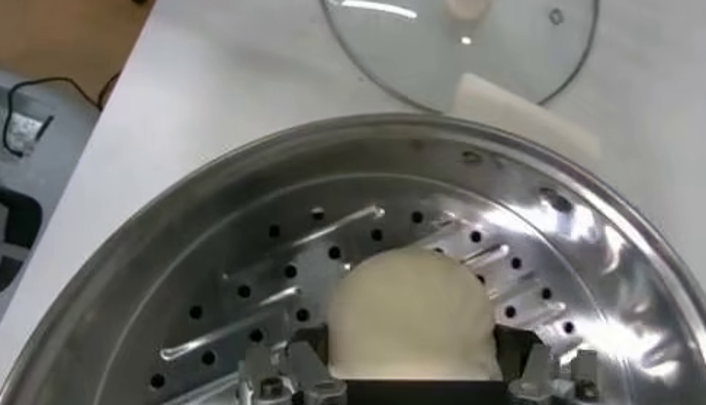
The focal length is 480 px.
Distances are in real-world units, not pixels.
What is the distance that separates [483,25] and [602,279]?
30.5 centimetres

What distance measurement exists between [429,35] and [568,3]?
0.493ft

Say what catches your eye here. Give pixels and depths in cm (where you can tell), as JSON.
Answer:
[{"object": "glass lid", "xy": [458, 13]}, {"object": "baozi", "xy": [407, 315], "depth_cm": 21.4}]

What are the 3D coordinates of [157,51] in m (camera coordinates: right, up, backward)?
(-0.164, 0.127, -0.419)

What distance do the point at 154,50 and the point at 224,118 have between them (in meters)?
0.083

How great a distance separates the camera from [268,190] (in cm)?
23.5

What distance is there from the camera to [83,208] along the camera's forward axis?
1.268 feet

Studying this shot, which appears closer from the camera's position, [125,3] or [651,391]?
[651,391]

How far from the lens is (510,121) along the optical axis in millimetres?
434

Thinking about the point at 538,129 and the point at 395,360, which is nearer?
the point at 395,360

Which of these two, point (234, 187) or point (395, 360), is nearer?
point (395, 360)

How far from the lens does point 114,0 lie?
1.222 metres

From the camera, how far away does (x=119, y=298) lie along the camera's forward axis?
0.203 m

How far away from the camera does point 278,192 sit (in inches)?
9.43

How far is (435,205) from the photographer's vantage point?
254 mm

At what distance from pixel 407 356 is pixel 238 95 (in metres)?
0.291

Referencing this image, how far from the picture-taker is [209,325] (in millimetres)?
237

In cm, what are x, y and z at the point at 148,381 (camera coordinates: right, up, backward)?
(-9.6, -8.4, -22.8)
